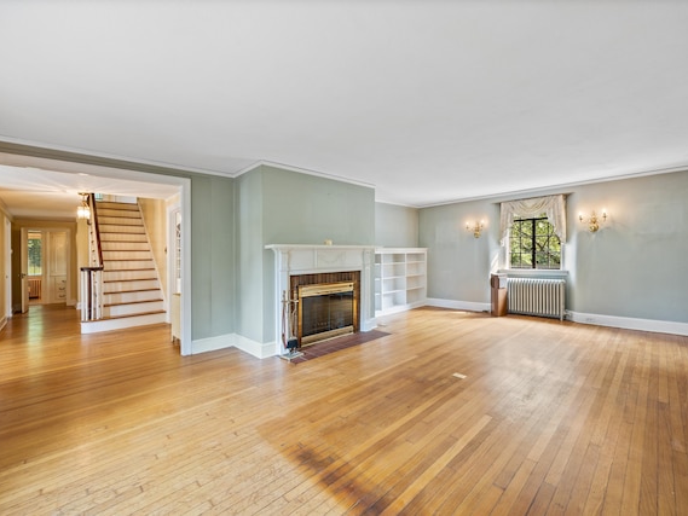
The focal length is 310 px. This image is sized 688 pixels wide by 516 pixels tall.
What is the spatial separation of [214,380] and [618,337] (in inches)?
232

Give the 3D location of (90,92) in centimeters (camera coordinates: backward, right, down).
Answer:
(-244, -190, -125)

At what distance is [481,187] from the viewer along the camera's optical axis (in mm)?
6075

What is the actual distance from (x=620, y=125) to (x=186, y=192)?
17.0ft

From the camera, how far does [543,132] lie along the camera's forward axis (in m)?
3.22

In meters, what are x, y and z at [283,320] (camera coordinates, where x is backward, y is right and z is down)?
(-4.32, -0.82, 0.86)

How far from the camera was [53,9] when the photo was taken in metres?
1.62

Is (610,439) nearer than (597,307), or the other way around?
(610,439)

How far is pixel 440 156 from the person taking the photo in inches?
160

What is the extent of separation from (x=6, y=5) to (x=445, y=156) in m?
3.88

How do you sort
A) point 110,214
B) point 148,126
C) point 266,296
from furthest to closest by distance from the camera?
point 110,214 → point 266,296 → point 148,126

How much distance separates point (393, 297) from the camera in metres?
7.55

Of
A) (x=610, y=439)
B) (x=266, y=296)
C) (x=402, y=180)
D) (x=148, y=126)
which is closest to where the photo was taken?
(x=610, y=439)

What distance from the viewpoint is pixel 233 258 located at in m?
4.83

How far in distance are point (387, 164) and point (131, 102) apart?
299 cm

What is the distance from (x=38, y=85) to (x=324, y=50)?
6.98 ft

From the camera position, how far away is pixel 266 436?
2.39 metres

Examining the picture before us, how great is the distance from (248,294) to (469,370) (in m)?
3.10

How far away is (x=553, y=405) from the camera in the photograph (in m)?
2.73

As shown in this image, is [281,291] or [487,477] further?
[281,291]

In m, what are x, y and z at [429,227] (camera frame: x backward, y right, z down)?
(-8.24, 2.31, -0.80)

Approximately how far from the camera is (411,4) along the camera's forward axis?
153cm

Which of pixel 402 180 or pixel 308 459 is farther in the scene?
pixel 402 180
